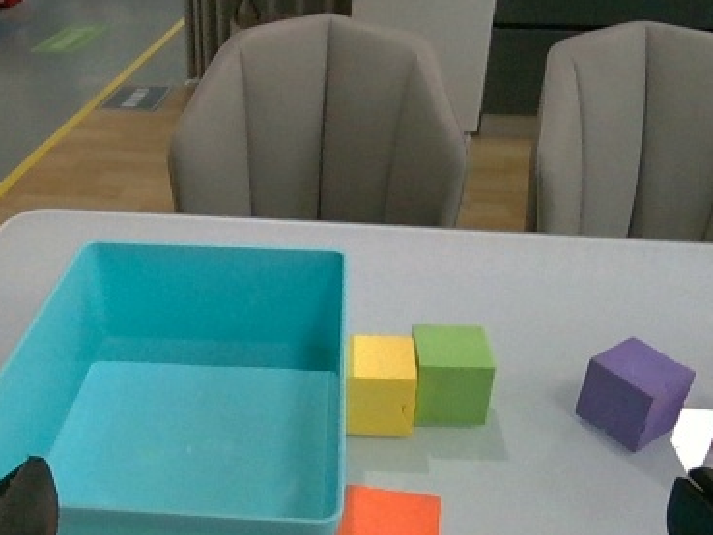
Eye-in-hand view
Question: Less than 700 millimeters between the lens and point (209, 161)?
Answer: no

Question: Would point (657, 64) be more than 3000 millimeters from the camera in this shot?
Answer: no

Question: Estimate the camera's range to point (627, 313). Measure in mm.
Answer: I'd estimate 819 millimeters.

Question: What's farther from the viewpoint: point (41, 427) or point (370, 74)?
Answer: That would be point (370, 74).

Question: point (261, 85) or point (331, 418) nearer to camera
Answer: point (331, 418)

